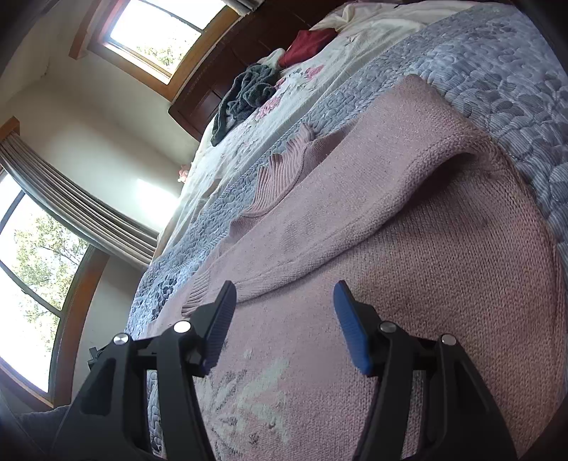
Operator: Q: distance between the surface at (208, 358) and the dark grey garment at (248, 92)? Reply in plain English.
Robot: My estimate is 41.3 in.
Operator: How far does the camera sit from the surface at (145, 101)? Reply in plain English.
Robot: About 59.6 in.
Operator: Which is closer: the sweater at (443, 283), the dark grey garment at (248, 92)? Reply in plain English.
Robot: The nearer one is the sweater.
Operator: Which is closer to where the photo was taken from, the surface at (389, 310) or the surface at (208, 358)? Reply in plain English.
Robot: The surface at (208, 358) is nearer the lens.
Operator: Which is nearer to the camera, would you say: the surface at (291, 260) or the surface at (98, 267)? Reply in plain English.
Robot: the surface at (291, 260)
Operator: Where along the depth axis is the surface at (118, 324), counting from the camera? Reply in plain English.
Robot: 42.6 in or so.
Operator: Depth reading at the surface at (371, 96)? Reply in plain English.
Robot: About 9.4 in from the camera.
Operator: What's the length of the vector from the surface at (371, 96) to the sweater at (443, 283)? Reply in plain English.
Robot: Just about 10.5 in.
